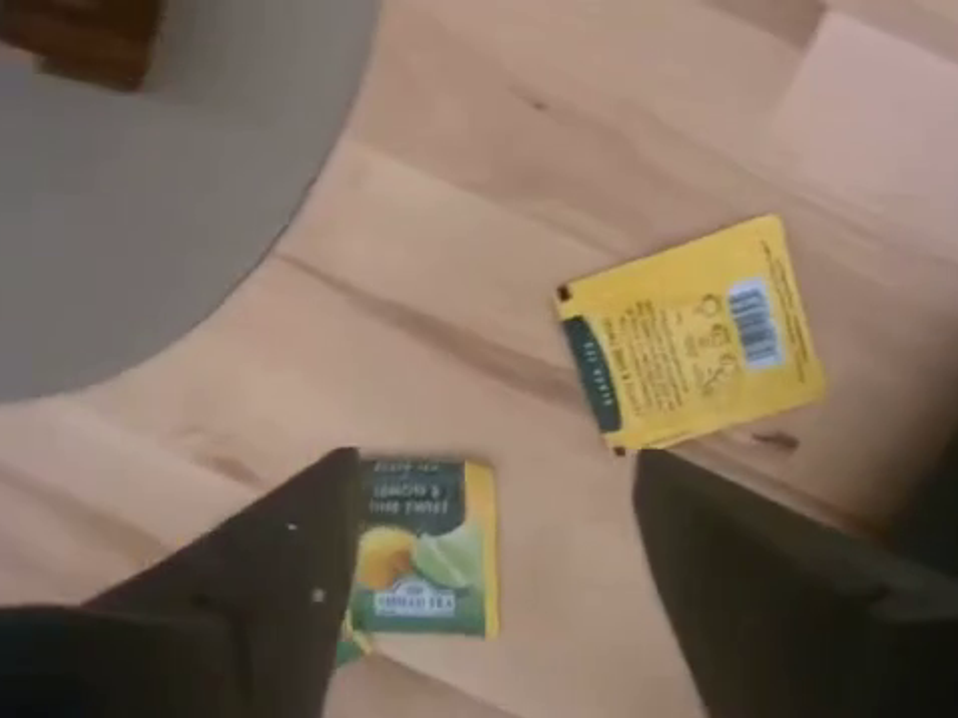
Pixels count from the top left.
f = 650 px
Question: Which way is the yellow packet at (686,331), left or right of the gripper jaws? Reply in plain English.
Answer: Aligning the TCP with the yellow packet at (686,331) requires a shift to the right.

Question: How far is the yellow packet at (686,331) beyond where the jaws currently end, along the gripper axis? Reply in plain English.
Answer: The gripper's remaining advance to be level with the yellow packet at (686,331) is 11.5 cm.

